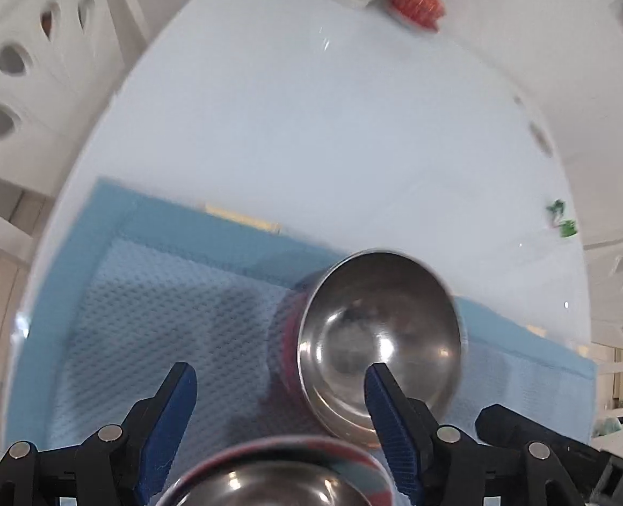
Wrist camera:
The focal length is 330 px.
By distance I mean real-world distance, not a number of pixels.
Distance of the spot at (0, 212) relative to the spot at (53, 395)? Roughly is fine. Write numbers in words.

Eighteen centimetres

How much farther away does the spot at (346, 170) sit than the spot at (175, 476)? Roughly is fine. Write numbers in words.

Fourteen centimetres

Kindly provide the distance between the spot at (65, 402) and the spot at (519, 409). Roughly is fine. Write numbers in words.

Forty-two centimetres

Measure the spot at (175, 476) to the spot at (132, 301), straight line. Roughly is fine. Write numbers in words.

Twelve centimetres

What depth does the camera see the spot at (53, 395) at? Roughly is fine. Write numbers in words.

Fifteen centimetres

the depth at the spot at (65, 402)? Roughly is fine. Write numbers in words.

Fifteen centimetres

